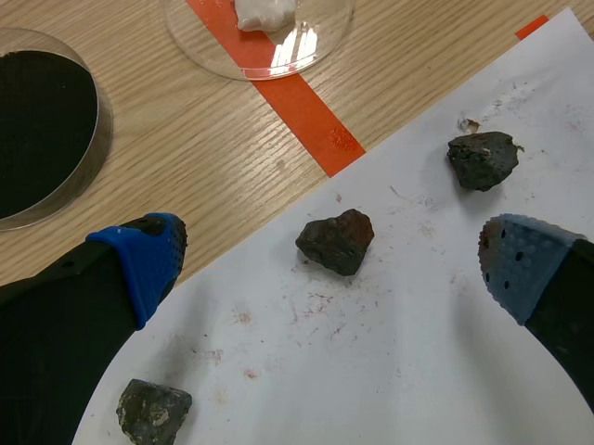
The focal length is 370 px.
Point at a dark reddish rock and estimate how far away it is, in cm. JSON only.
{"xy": [336, 240], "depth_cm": 13.2}
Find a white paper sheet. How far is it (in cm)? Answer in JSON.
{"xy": [418, 352], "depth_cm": 13.9}
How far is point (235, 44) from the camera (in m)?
0.172
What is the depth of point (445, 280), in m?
0.145
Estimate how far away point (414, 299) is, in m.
0.143
